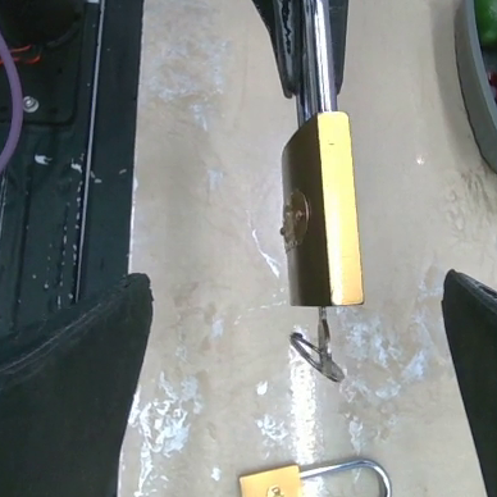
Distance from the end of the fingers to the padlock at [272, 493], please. From the end effector fingertips to the padlock at [272, 493] it is 28.3cm.
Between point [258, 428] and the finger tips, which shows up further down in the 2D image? Point [258, 428] is further down in the 2D image.
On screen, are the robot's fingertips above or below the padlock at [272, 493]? In the photo, the robot's fingertips are above the padlock at [272, 493].
